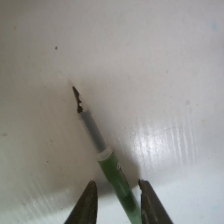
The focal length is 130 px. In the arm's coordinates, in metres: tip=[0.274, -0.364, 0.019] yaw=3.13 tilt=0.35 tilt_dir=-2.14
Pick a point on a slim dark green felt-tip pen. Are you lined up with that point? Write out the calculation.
Slim dark green felt-tip pen: pixel (110, 165)
Where the gripper would land: (118, 187)
Error right in the picture ≈ -0.005 m
Error up in the picture ≈ 0.016 m
Picture right, in the arm's axes = (cos(yaw), sin(yaw)) = (cos(3.13), sin(3.13)) = (-1.000, 0.012)
Picture up, in the arm's axes = (-sin(yaw), cos(yaw)) = (-0.012, -1.000)
Move = error right × picture right + error up × picture up = -0.005 × (-1.000, 0.012) + 0.016 × (-0.012, -1.000) = (0.005, -0.016) m
Target = tip + move = (0.274, -0.364) + (0.005, -0.016) = (0.279, -0.380) m
Length of the move = √(0.005² + (-0.016)²) = 0.017 m
Lined up (within 0.02 m)? 0.017 < 0.02, so yes
